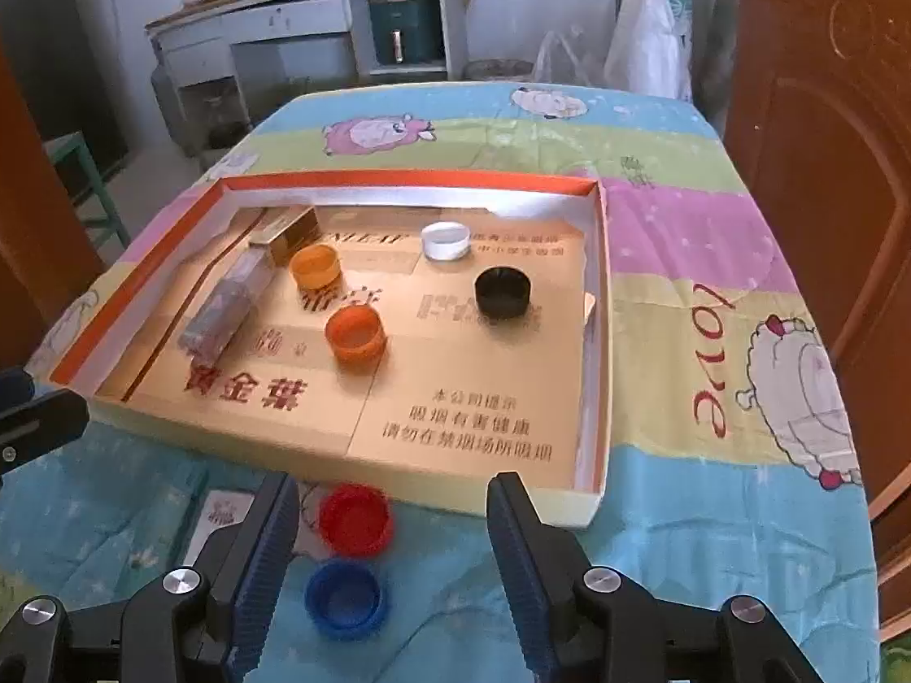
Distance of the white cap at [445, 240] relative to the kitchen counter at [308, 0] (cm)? The direct distance between the kitchen counter at [308, 0] and the white cap at [445, 240] works out to 159.7 centimetres.
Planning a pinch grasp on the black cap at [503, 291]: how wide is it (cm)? The black cap at [503, 291] is roughly 3.0 centimetres across.
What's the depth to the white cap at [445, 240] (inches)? Along the camera's viewing axis, the white cap at [445, 240] is 12.0 inches out.
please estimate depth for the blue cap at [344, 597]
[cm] The range from the camera to the blue cap at [344, 597] is 18.0 centimetres.
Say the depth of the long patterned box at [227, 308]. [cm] Measured from the camera, the long patterned box at [227, 308] is 28.4 centimetres away.
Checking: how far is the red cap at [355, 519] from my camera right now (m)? Looking through the camera, the red cap at [355, 519] is about 0.202 metres away.
